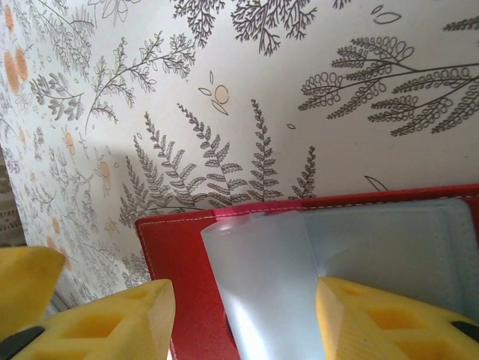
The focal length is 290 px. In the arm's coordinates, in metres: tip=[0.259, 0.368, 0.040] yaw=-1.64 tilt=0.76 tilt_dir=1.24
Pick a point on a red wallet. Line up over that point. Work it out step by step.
Red wallet: pixel (170, 238)
Spot straight below the gripper: (248, 288)
Offset right in the picture ≈ -0.065 m
Offset up in the picture ≈ -0.007 m (measured parallel to the ground, though from here the point appears above the landing spot)
Picture right, in the arm's axes = (cos(yaw), sin(yaw)) = (cos(-1.64), sin(-1.64)) = (-0.069, -0.998)
Picture up, in the arm's axes = (-sin(yaw), cos(yaw)) = (0.998, -0.069)
Move = offset right × picture right + offset up × picture up = -0.065 × (-0.069, -0.998) + (-0.007) × (0.998, -0.069) = (-0.003, 0.065) m
New position = tip + move = (0.259, 0.368) + (-0.003, 0.065) = (0.256, 0.433) m
Length of the move = √((-0.003)² + 0.065²) = 0.065 m
Lined up before the move (within 0.02 m)? 0.065 ≥ 0.02, so no
